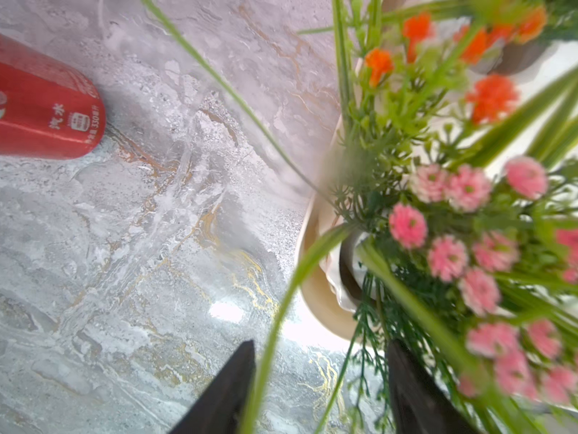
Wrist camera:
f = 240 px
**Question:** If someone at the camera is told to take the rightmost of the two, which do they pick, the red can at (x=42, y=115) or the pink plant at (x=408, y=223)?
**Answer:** the pink plant

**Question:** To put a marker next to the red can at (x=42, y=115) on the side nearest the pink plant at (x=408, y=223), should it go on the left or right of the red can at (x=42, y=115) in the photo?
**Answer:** right

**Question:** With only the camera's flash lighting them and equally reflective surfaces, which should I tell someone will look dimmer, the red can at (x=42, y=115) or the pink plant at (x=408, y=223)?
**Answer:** the red can

